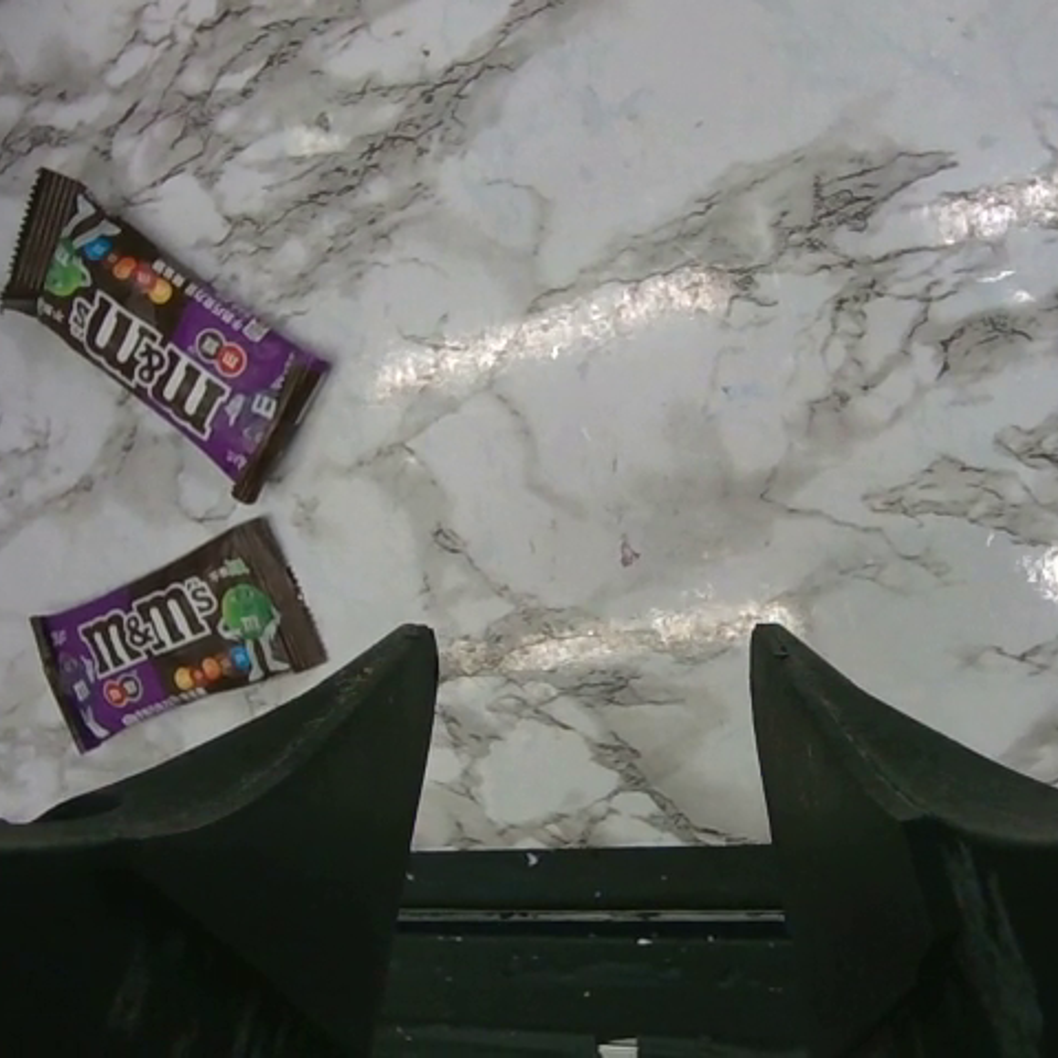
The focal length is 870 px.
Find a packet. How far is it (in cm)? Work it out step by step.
Pixel: (117, 298)
Opposite edges: (18, 238), (290, 437)
Apparent size = sqrt((290 - 18)^2 + (437 - 238)^2) = 337 px
Real size ≈ 12.5 cm
Depth = focal length * real size / apparent size = 870 * 12.5 / 337 = 32.3 cm
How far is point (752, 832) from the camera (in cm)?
30.2
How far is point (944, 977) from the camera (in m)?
0.062
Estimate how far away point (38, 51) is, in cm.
32.8
